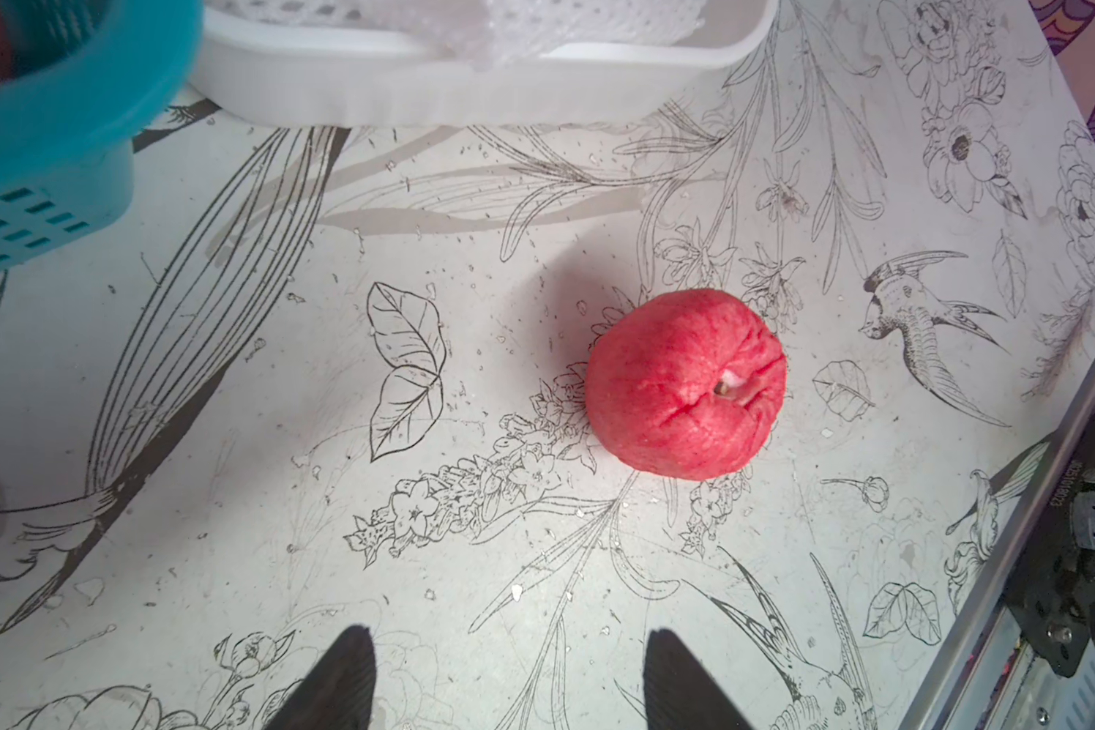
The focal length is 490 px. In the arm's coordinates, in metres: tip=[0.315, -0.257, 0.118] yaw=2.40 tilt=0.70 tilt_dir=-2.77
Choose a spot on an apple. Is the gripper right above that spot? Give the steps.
Apple: at (685, 381)
Where the gripper would land: (420, 554)
Gap right in the picture ≈ 0.076 m
Gap up in the picture ≈ 0.059 m
Picture right, in the arm's axes = (cos(yaw), sin(yaw)) = (cos(2.40), sin(2.40)) = (-0.737, 0.675)
Picture up, in the arm's axes = (-sin(yaw), cos(yaw)) = (-0.675, -0.737)
Move = gap right × picture right + gap up × picture up = 0.076 × (-0.737, 0.675) + 0.059 × (-0.675, -0.737) = (-0.096, 0.008) m
New position = tip + move = (0.315, -0.257) + (-0.096, 0.008) = (0.219, -0.249) m
Length of the move = √((-0.096)² + 0.008²) = 0.096 m
Lined up (within 0.02 m)? 0.096 ≥ 0.02, so no
